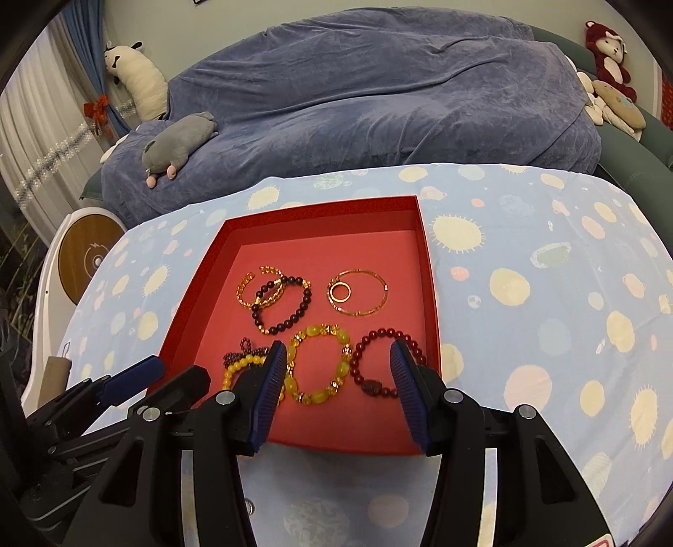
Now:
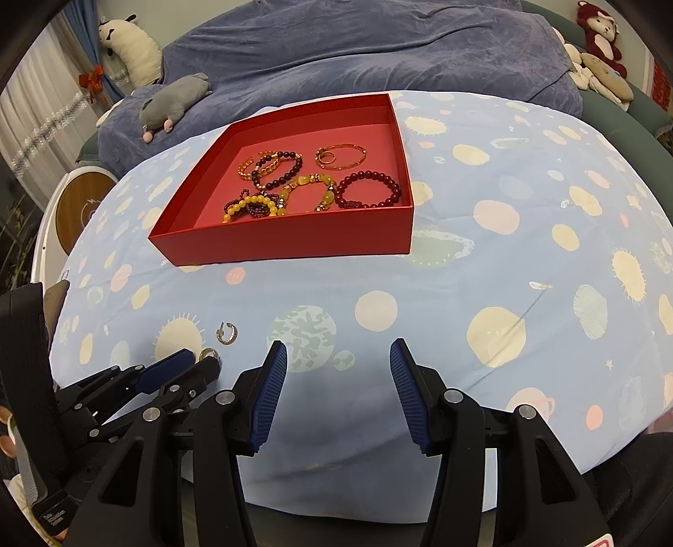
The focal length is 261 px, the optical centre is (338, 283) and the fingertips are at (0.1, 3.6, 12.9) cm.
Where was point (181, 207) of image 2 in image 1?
[180, 337]
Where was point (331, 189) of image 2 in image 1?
[346, 356]
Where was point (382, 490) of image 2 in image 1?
out of view
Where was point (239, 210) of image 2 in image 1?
[240, 368]
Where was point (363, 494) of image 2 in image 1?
out of view
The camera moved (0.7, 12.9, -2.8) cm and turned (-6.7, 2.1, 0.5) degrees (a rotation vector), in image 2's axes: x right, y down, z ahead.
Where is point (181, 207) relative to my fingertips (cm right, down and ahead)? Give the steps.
In image 1: (180, 337)
Lens distortion: too large to triangulate
Depth by eye ≈ 24.9 cm
Right of the camera ≈ -17.9 cm
Down from the camera ≈ -8.6 cm
From the fingertips = (right, down, depth) − fingertips = (-17.9, -8.6, 24.9) − (0.1, 3.6, 12.9) = (-18.0, -12.2, 12.0) cm
Between the fingers? no
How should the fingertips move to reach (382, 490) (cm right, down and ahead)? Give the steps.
In image 1: out of view, so can't triangulate
Depth by eye ≈ 11.6 cm
Right of the camera ≈ 2.6 cm
Down from the camera ≈ 12.2 cm
From the fingertips = (right, down, depth) − fingertips = (2.6, 12.2, 11.6) − (0.1, 3.6, 12.9) = (2.5, 8.6, -1.3) cm
Between the fingers? no
